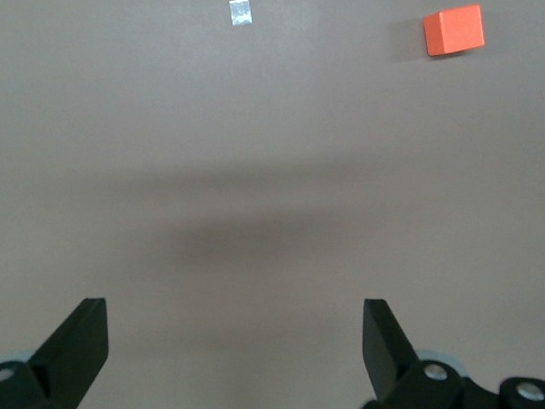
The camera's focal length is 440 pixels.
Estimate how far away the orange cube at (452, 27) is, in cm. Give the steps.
Actual size ~ 4.9 cm
Opposite edges: (449, 9), (458, 50)
Size in pixels = sqrt((458 - 449)**2 + (50 - 9)**2) = 42 px
Distance from the camera = focal length * actual size / size in pixels = 440 * 4.9 / 42 = 51.3 cm
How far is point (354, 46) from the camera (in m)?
0.549
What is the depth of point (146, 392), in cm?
60.0
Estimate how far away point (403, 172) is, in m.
0.575
